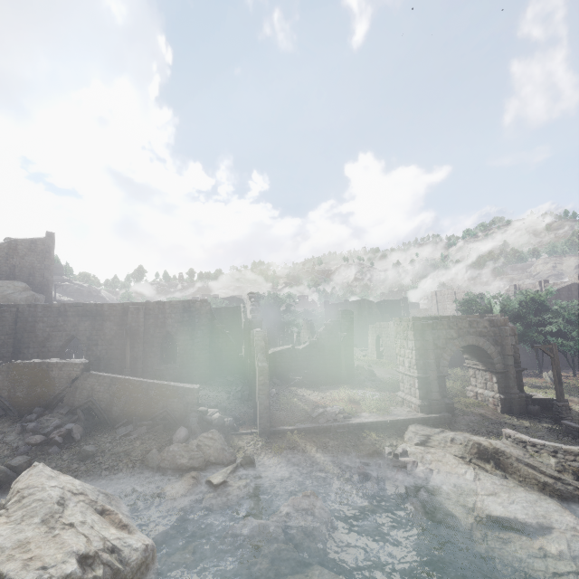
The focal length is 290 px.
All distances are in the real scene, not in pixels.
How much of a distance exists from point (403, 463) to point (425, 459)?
4.80 feet

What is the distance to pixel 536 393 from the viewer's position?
21.5 m

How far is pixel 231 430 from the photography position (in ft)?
53.2

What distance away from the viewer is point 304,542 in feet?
32.5

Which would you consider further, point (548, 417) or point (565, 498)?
point (548, 417)

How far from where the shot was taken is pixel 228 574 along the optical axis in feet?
30.3

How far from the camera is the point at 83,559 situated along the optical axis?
6324 mm

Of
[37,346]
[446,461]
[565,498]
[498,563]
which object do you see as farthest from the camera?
[37,346]

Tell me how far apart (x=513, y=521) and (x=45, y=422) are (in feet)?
68.5

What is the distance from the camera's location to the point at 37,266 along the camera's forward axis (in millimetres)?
50688

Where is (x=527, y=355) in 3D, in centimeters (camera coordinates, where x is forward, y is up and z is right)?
(4075, -923, 3356)

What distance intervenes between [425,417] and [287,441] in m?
8.45

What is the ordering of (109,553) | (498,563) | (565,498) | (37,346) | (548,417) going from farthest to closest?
(37,346) > (548,417) > (565,498) > (498,563) > (109,553)

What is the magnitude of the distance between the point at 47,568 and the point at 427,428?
16.8 m

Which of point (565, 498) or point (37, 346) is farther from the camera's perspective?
point (37, 346)

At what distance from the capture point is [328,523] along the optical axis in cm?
1048

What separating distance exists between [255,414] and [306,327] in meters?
26.7

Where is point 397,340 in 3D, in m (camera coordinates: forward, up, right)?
(21.19, -3.74, 7.91)

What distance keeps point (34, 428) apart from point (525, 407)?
28213 millimetres

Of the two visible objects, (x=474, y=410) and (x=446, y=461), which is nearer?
(x=446, y=461)

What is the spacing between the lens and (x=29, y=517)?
7258mm

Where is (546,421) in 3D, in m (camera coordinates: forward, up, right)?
(17.80, -8.09, 15.82)

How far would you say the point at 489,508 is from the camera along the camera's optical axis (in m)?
11.1
